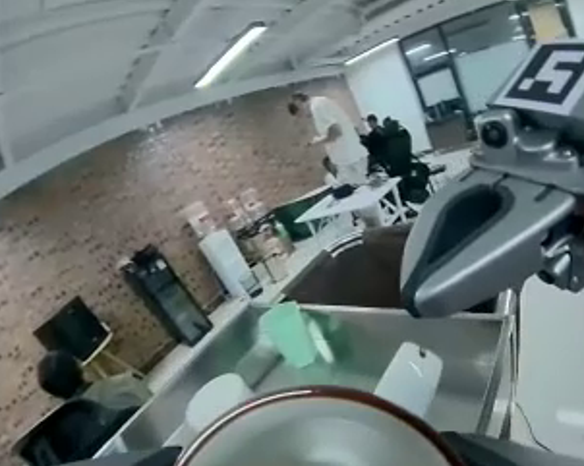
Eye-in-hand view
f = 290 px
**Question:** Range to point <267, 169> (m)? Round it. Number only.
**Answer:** 4.72

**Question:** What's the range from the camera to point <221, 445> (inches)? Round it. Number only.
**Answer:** 3

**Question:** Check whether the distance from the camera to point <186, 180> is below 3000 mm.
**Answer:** No.

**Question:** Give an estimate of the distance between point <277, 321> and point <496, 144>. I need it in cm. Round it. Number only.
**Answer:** 36

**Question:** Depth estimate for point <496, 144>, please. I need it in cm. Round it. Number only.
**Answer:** 15

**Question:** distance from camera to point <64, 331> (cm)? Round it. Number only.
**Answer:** 206

